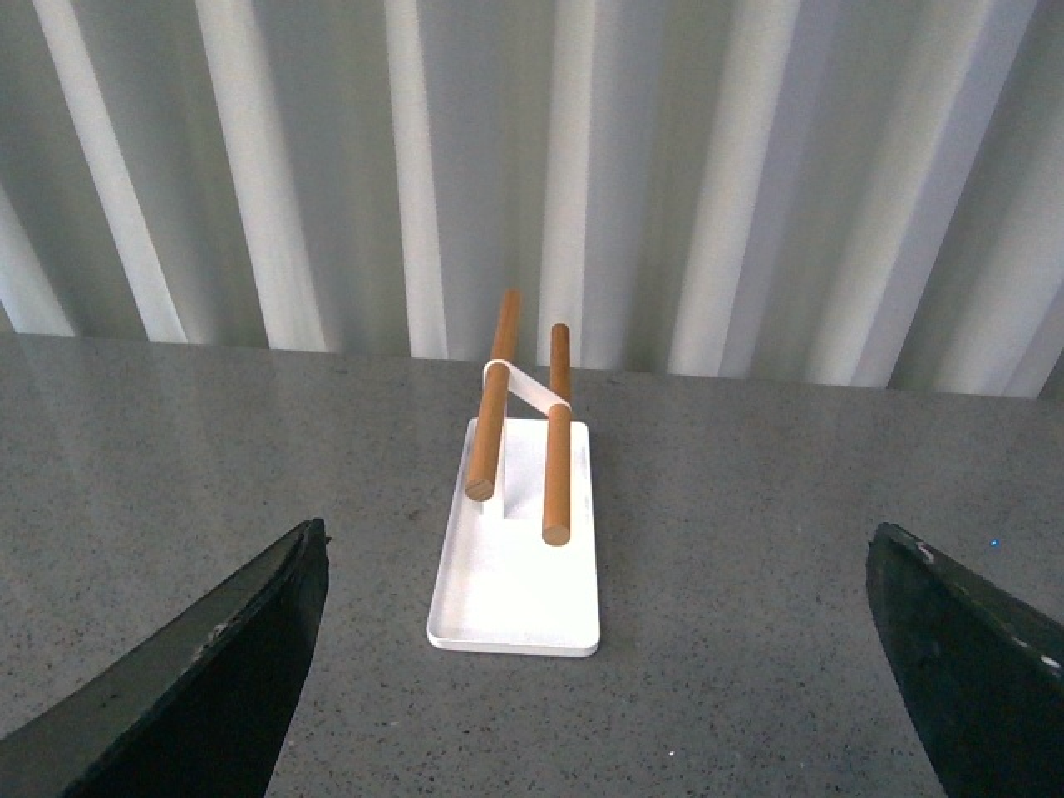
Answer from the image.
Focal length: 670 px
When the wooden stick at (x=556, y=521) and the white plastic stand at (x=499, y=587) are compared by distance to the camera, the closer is the wooden stick.
